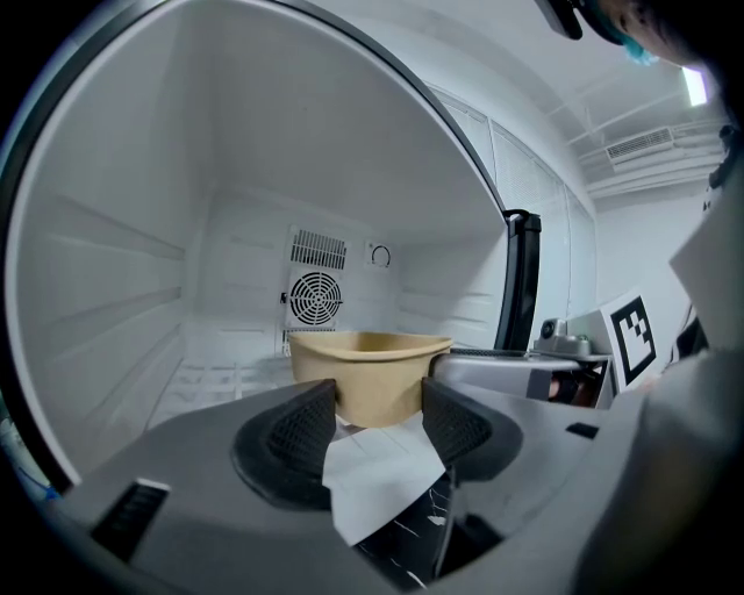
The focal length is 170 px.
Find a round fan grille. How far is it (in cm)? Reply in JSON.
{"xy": [316, 302], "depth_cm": 25.2}
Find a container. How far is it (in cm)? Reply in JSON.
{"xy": [378, 371], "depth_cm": 8.6}
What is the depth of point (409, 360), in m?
0.093
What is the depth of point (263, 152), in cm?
11.7
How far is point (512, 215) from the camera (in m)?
0.216
